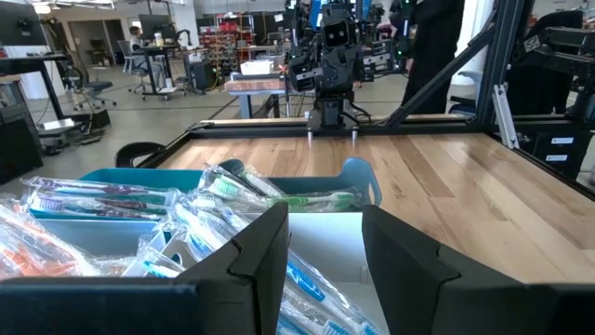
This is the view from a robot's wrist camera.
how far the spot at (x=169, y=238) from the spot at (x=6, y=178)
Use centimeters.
379.5 centimeters

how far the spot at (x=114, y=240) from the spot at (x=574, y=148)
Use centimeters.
95.3 centimeters

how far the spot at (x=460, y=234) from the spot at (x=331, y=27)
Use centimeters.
39.1 centimeters

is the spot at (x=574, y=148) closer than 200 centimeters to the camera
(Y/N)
Y

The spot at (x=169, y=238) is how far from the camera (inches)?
10.6 inches

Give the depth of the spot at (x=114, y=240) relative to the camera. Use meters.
0.327 meters

